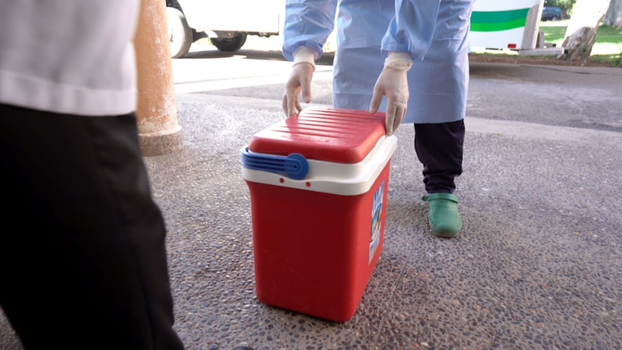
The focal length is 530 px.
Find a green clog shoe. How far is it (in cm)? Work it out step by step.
Location: (443, 214)
Edge pixels: (437, 193), (451, 237)
Span in pixels = √((451 − 437)² + (237 − 193)²) = 46 px
Actual span ≈ 13.9 cm
Depth = focal length × actual span / span in pixels = 530 × 13.9 / 46 = 160.2 cm
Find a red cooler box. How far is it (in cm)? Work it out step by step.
Location: (317, 209)
Edge pixels: (307, 314), (329, 108)
Span in pixels = √((329 − 307)² + (314 − 108)²) = 207 px
Actual span ≈ 43.4 cm
Depth = focal length × actual span / span in pixels = 530 × 43.4 / 207 = 111.1 cm
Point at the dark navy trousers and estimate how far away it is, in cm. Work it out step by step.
Location: (440, 154)
Edge pixels: (440, 123), (440, 192)
Span in pixels = 192 − 123 = 69 px
Actual span ≈ 21.6 cm
Depth = focal length × actual span / span in pixels = 530 × 21.6 / 69 = 165.9 cm
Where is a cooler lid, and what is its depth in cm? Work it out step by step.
Location: (323, 135)
Edge pixels: (248, 144), (385, 130)
Span in pixels = √((385 − 248)² + (144 − 130)²) = 138 px
Actual span ≈ 28.3 cm
Depth = focal length × actual span / span in pixels = 530 × 28.3 / 138 = 108.7 cm
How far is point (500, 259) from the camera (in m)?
1.459
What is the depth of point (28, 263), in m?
0.610
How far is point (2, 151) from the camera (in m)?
0.573
